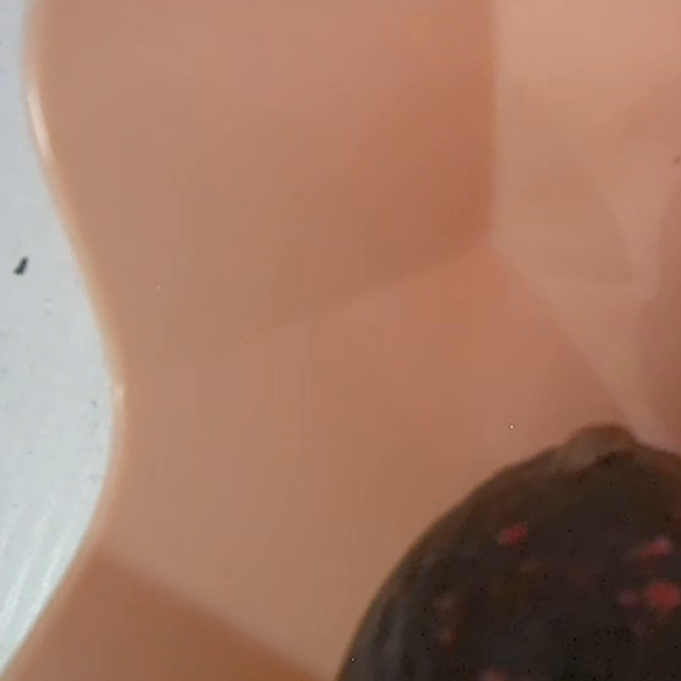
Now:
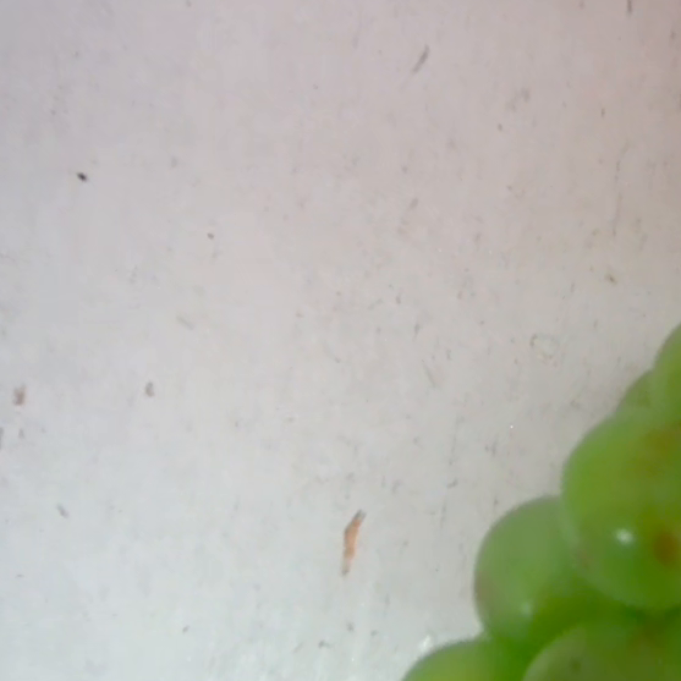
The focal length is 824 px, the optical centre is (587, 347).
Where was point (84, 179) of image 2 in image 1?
out of view
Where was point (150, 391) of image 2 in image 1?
out of view
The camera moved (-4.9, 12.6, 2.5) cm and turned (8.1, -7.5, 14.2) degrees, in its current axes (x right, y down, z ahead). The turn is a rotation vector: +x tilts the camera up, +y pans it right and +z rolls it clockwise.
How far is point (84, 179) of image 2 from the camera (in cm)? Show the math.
Match in image 1: out of view, so can't triangulate
Estimated depth ≈ 14.3 cm
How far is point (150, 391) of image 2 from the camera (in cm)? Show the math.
Match in image 1: out of view, so can't triangulate
Estimated depth ≈ 13.8 cm
